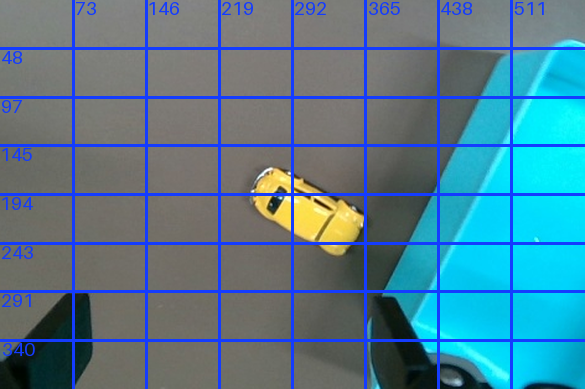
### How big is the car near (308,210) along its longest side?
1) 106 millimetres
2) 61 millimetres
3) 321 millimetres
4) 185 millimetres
1)

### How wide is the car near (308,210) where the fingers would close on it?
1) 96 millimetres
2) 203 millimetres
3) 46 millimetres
3)

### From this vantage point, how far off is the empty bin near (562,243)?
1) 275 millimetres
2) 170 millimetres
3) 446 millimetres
3)

